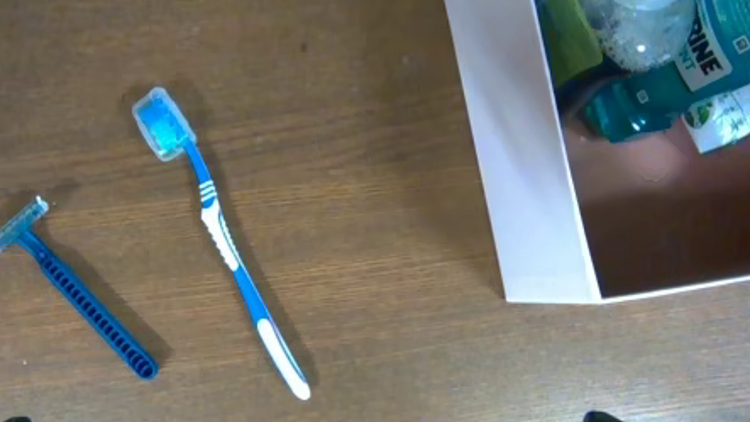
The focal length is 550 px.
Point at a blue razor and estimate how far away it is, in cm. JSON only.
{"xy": [16, 233], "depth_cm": 29.4}
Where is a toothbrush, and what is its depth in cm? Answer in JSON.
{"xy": [163, 122], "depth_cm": 30.2}
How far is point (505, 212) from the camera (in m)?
0.293
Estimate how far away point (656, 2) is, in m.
0.215
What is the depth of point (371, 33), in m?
0.329
